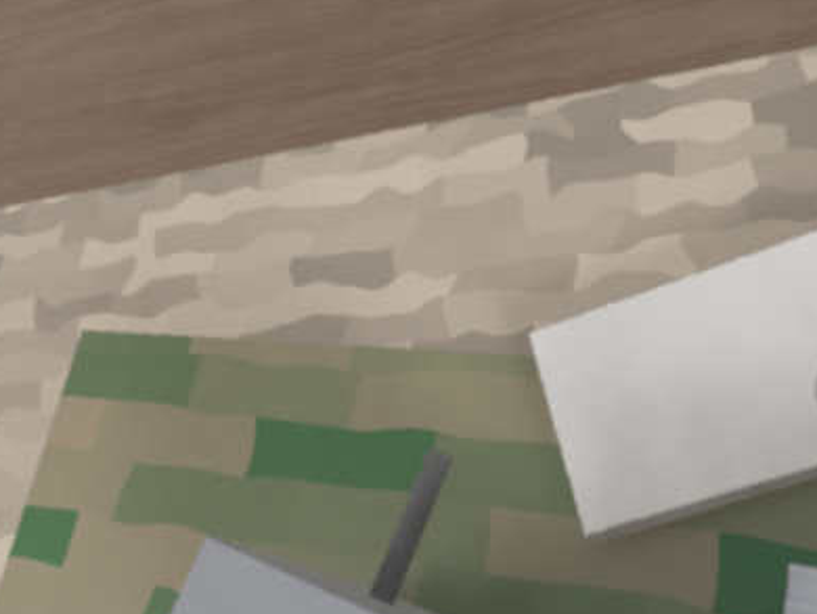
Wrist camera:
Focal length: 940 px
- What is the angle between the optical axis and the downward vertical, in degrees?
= 33
